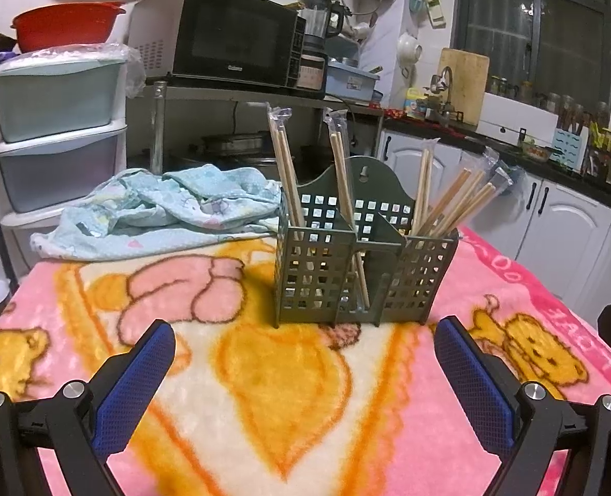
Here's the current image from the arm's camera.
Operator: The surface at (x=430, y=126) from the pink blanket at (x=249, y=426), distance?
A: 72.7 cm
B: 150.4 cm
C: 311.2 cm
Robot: B
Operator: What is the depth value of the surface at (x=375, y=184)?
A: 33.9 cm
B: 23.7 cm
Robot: A
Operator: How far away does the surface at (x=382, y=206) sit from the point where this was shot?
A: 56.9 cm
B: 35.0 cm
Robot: B
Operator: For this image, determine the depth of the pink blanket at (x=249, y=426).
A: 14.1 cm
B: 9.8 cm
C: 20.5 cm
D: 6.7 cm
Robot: C
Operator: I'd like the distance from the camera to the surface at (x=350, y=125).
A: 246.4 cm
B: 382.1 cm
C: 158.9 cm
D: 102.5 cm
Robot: C
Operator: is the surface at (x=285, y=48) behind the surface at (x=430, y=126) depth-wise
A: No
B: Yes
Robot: A
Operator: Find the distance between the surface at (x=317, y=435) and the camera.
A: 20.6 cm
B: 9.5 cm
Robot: A
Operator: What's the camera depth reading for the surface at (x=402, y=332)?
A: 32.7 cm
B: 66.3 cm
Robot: A
